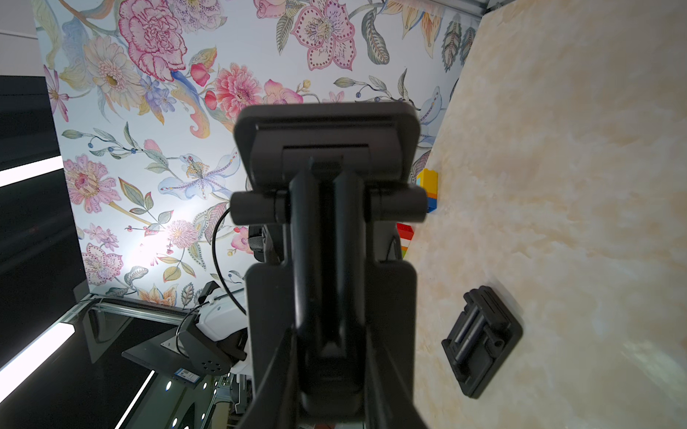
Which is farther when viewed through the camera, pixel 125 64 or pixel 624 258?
pixel 125 64

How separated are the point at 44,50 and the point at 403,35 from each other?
0.82m

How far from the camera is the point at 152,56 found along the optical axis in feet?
1.77

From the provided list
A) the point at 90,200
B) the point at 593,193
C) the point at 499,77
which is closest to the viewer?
the point at 593,193

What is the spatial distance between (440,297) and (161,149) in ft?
2.42

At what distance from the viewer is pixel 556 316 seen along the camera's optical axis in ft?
0.78

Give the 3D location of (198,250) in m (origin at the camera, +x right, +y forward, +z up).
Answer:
(-0.458, 0.764, -0.103)

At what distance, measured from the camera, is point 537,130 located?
0.29 meters

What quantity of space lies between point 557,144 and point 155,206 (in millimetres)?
890

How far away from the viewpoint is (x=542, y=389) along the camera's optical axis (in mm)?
240

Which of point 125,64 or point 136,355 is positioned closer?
point 125,64

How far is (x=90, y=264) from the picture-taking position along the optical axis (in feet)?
2.56

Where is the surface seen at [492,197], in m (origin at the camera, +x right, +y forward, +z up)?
(0.206, 0.348, 0.023)

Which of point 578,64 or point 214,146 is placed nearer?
point 578,64

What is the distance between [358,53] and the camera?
0.56 metres

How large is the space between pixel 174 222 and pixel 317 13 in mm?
654

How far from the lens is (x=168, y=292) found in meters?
0.83

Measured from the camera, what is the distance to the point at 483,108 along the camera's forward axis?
1.335 ft

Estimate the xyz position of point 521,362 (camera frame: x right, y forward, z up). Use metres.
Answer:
(0.183, 0.265, -0.142)

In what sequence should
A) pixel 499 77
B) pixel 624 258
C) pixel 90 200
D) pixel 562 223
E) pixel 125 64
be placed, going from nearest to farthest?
pixel 624 258
pixel 562 223
pixel 499 77
pixel 125 64
pixel 90 200

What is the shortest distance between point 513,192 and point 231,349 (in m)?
0.43

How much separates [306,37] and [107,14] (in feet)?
1.43

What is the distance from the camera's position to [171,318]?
844 millimetres
